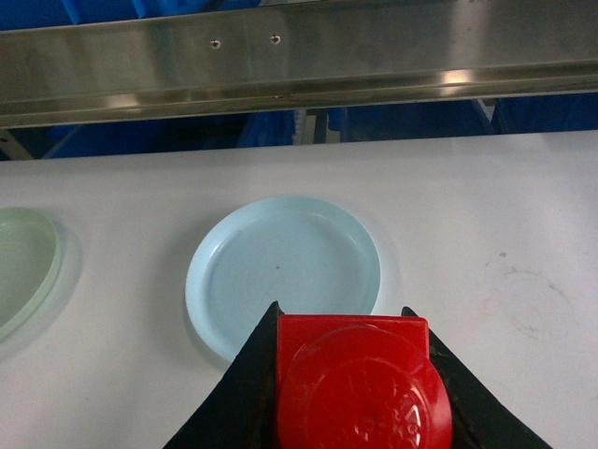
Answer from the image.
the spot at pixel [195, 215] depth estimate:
16.6 in.
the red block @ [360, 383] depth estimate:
2.4 in.
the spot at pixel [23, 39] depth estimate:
13.6 in.
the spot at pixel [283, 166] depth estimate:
18.0 in.
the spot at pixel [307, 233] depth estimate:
15.2 in.
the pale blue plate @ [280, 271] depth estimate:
14.3 in.
